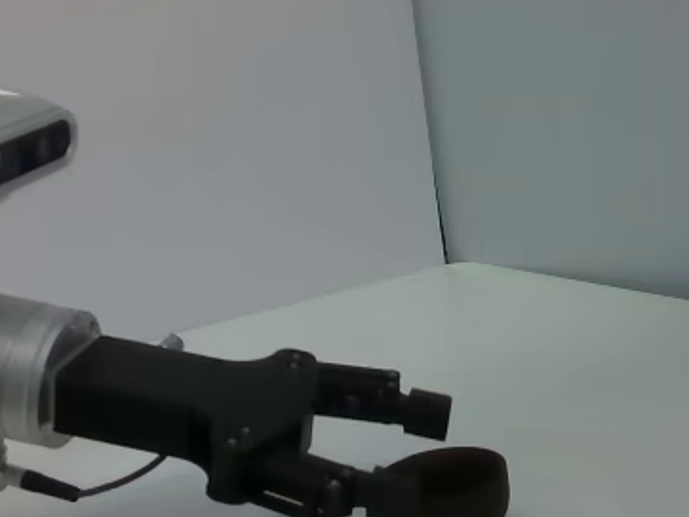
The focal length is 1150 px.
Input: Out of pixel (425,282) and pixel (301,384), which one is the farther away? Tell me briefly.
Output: Probably pixel (425,282).
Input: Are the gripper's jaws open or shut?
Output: open
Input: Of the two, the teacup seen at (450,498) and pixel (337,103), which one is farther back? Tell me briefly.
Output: That would be pixel (337,103).
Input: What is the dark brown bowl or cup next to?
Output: the black gripper's fingers
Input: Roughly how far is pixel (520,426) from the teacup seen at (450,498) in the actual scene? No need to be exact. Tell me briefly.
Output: Around 15 centimeters.
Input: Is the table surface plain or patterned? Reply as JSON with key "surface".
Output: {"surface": "plain"}
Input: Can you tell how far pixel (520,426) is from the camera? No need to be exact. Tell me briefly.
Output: Pixel (520,426) sits about 58 centimeters away.
